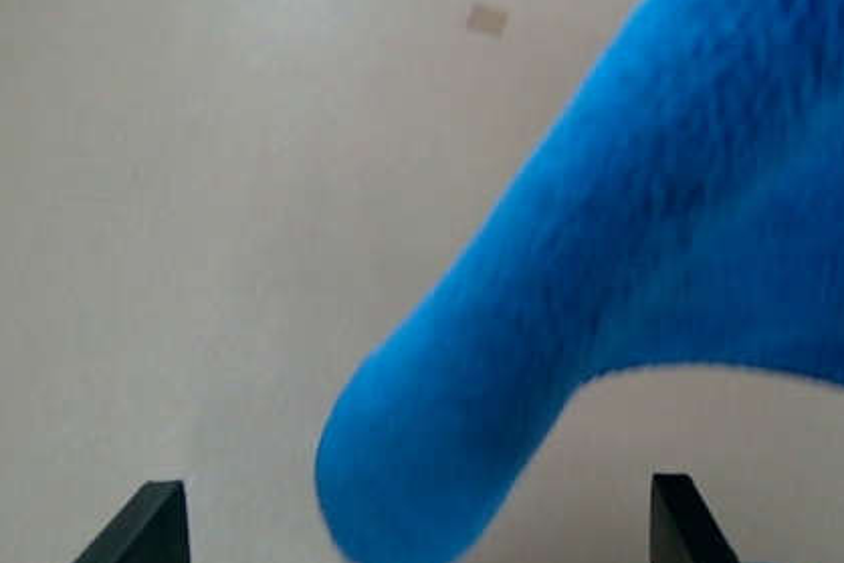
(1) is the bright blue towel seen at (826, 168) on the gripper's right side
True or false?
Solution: True
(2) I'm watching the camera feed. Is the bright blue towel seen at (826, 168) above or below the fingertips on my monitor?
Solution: Above
